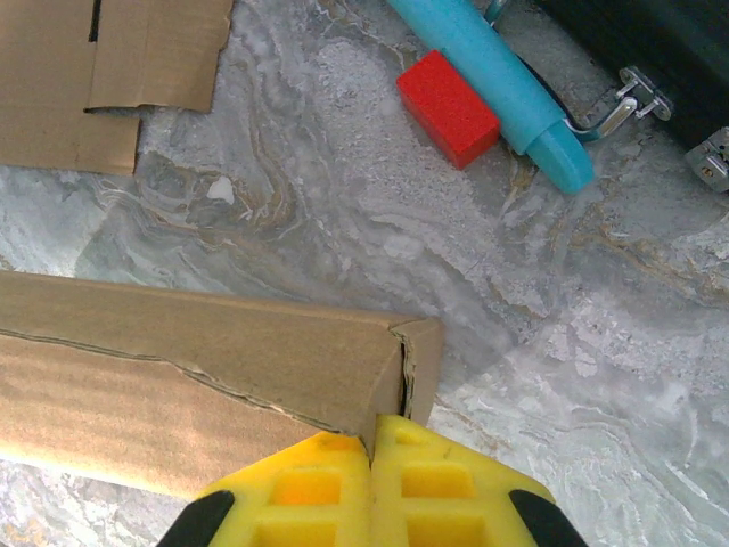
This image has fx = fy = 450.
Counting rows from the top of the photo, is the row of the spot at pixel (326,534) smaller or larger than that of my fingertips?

larger

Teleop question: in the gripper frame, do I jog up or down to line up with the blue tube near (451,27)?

up

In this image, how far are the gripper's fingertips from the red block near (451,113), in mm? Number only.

205

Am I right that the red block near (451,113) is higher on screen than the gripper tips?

yes

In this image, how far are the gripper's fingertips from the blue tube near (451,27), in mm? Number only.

239

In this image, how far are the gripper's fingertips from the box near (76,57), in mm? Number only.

383

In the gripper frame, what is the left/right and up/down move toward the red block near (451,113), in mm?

right 48, up 47

